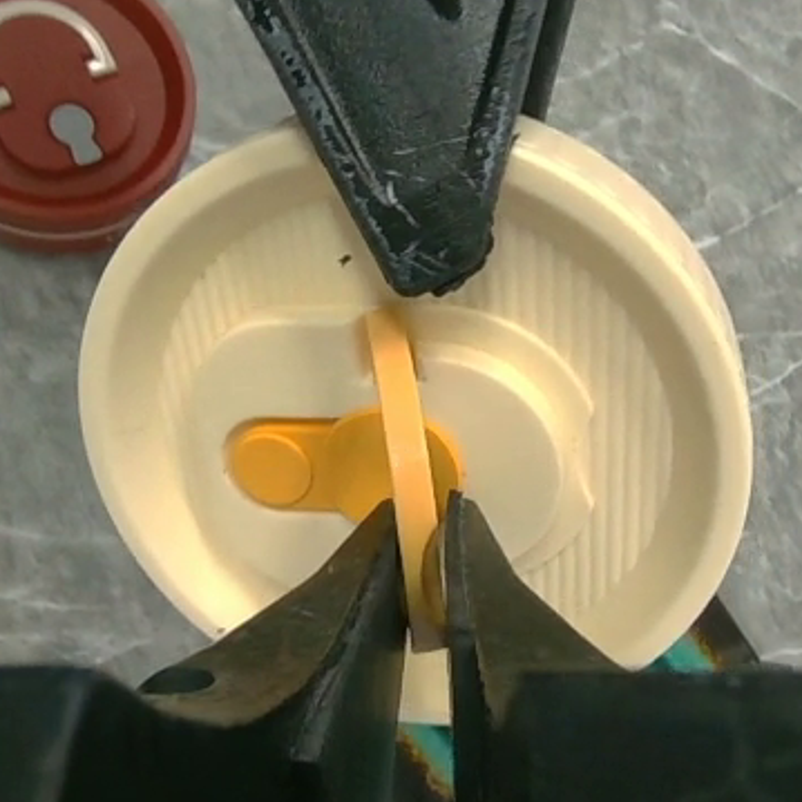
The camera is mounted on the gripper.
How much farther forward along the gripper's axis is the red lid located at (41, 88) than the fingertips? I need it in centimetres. 24.1cm
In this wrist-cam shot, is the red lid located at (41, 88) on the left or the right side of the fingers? left
